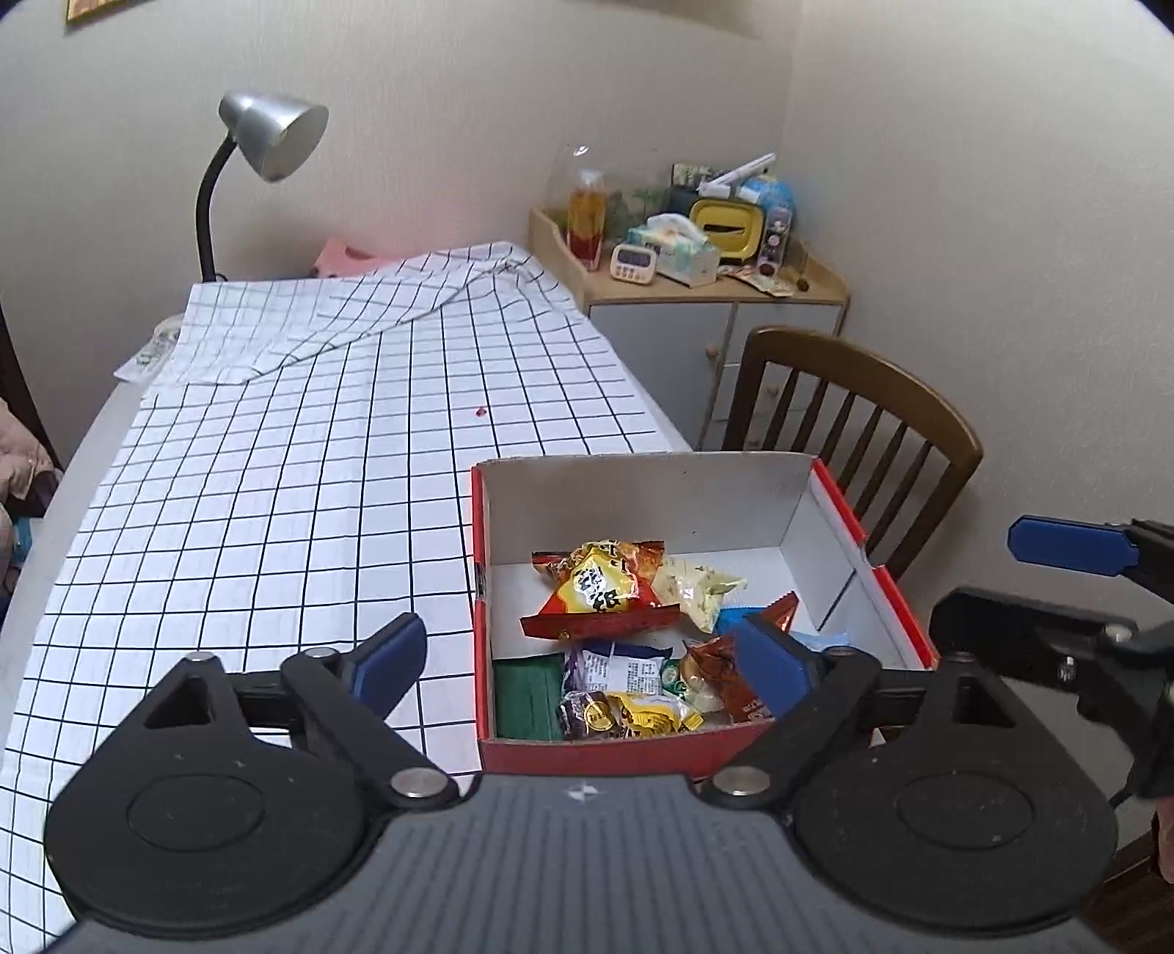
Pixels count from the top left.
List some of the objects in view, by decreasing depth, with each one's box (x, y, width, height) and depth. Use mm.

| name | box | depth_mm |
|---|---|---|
| wooden cabinet | [529, 209, 321, 241] | 978 |
| tissue box | [627, 225, 94, 62] | 916 |
| white digital timer | [610, 244, 47, 41] | 909 |
| amber liquid bottle | [566, 170, 42, 101] | 877 |
| wooden chair | [722, 327, 261, 251] | 834 |
| silver desk lamp | [196, 92, 133, 191] | 553 |
| red and white box | [472, 452, 465, 326] | 477 |
| clear plastic snack package | [652, 557, 94, 76] | 389 |
| red yellow snack bag | [521, 541, 159, 98] | 377 |
| brown snack bag | [688, 636, 82, 87] | 343 |

